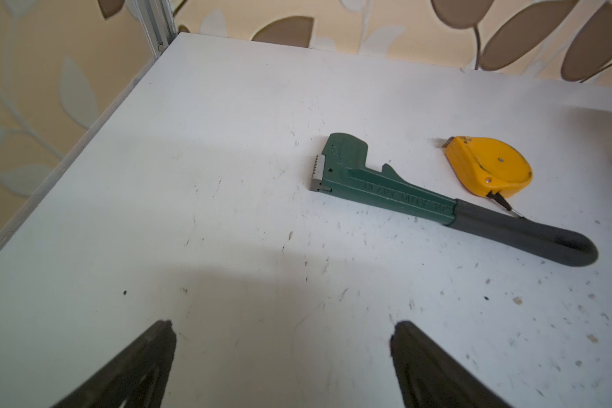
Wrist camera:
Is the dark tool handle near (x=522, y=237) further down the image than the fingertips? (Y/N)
N
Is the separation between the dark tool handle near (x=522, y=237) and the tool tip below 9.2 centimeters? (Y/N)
N
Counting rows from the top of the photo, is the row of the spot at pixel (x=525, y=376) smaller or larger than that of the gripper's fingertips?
larger
